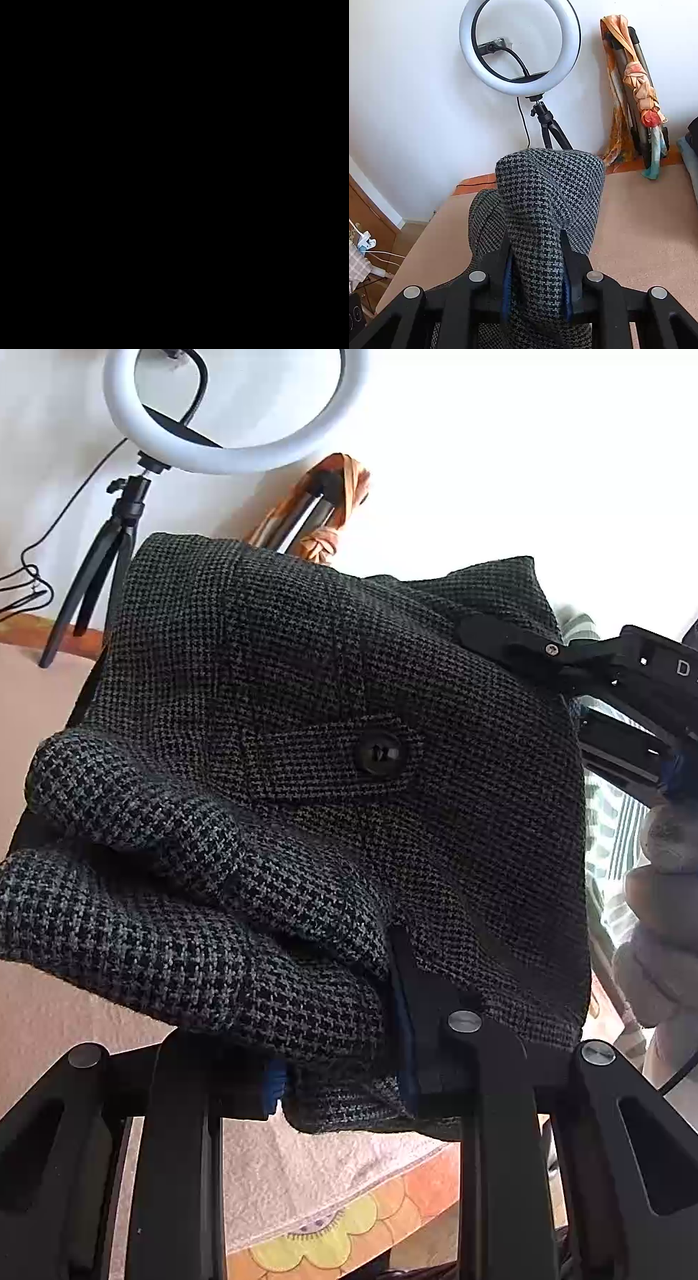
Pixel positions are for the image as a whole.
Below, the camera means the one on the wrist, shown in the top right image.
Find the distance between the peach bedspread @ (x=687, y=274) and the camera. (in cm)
22.3 centimetres
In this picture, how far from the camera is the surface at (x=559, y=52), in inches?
16.4 inches
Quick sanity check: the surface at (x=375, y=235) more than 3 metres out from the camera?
no
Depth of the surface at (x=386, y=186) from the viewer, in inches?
53.1 inches
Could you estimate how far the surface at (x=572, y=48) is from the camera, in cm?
31.2 centimetres
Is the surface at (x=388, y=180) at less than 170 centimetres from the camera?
yes
